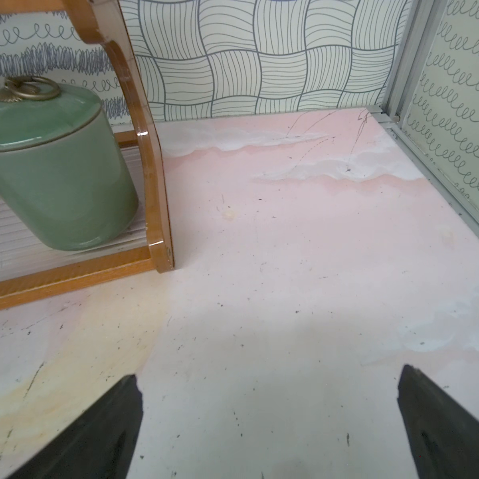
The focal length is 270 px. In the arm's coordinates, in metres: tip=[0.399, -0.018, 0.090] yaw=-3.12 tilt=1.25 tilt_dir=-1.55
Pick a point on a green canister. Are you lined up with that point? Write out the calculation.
Green canister: pixel (33, 135)
Going straight down, the gripper lands at: (267, 435)
Gap right in the picture ≈ -0.130 m
Gap up in the picture ≈ 0.105 m
Picture right, in the arm's axes = (cos(yaw), sin(yaw)) = (cos(-3.12), sin(-3.12)) = (-1.000, -0.022)
Picture up, in the arm's axes = (-sin(yaw), cos(yaw)) = (0.022, -1.000)
Move = gap right * picture right + gap up * picture up = -0.130 * (-1.000, -0.022) + 0.105 * (0.022, -1.000) = (0.132, -0.102) m
New position = tip + move = (0.399, -0.018) + (0.132, -0.102) = (0.531, -0.120) m
Length of the move = sqrt(0.132^2 + (-0.102)^2) = 0.167 m
Lined up (within 0.02 m)? 0.167 >= 0.02, so no
